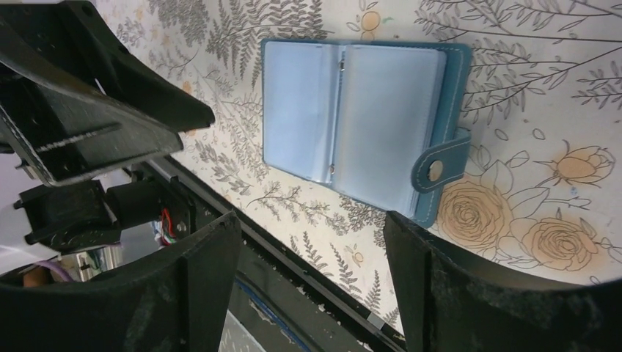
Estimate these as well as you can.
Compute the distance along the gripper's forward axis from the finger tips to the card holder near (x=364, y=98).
~8 centimeters.
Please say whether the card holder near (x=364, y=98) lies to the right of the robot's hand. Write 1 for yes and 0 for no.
1
